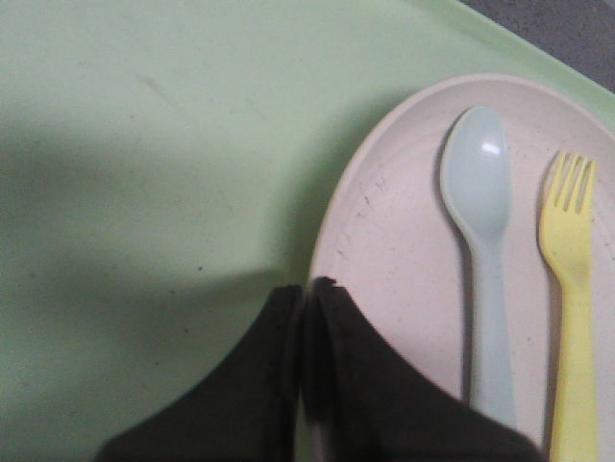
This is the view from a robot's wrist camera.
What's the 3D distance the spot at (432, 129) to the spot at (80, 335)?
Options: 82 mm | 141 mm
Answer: 141 mm
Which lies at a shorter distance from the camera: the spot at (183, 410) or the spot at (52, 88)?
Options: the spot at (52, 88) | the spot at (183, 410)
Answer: the spot at (183, 410)
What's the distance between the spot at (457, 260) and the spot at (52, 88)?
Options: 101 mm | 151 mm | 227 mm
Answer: 151 mm
